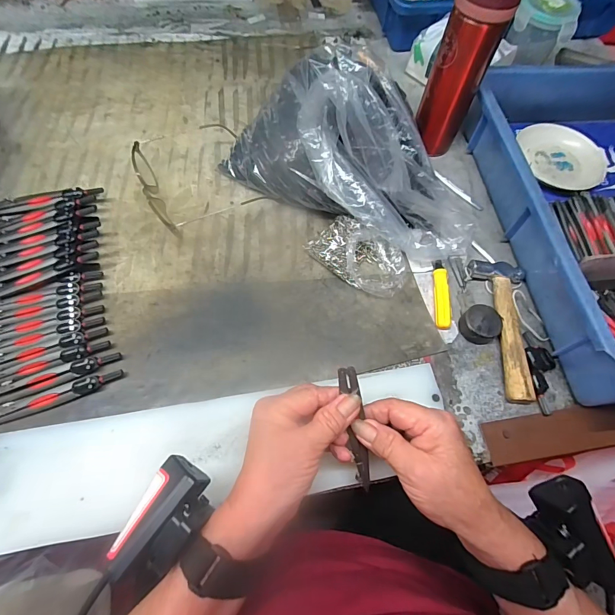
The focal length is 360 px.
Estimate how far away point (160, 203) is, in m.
0.426
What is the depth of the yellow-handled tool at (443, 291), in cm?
40.5
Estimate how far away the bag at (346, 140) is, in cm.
39.7
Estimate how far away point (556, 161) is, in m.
0.487
